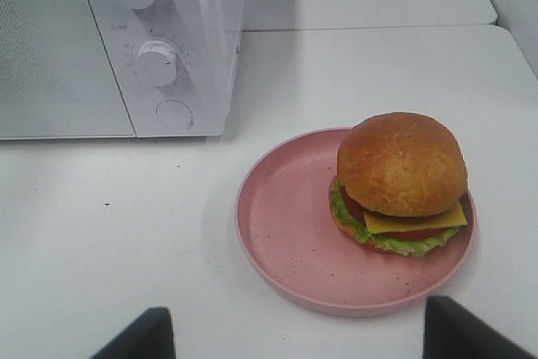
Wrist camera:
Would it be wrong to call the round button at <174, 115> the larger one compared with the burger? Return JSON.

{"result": "yes"}

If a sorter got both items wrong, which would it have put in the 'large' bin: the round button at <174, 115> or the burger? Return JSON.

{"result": "the round button"}

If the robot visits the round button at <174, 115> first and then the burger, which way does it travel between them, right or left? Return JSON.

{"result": "right"}

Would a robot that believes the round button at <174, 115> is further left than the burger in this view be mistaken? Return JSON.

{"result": "no"}

